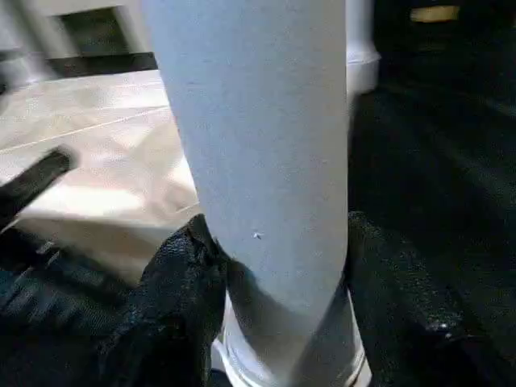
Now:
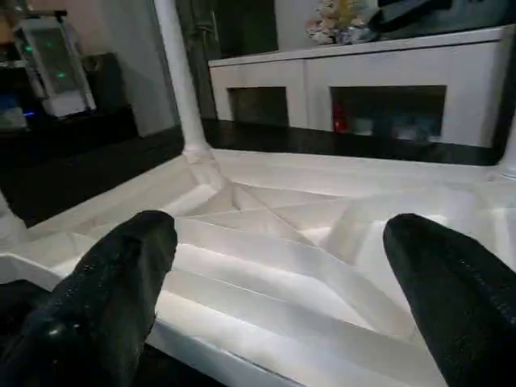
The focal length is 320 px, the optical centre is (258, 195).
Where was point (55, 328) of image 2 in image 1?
on the gripper
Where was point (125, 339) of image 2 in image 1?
on the gripper
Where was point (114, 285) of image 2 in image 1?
on the gripper
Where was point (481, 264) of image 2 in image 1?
on the gripper
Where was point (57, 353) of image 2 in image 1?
on the gripper
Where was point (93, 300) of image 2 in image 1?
on the gripper
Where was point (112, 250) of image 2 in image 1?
on the gripper
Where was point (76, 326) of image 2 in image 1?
on the gripper
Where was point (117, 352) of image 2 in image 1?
on the gripper
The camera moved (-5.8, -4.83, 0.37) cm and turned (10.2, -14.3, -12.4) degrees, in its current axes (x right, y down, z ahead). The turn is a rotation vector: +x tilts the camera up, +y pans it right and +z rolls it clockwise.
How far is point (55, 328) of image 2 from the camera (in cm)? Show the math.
Same point in image 1: it moves with the camera, so can't triangulate
Estimated depth ≈ 5.5 cm
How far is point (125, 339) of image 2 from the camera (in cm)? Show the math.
Same point in image 1: it moves with the camera, so can't triangulate
Estimated depth ≈ 6.8 cm
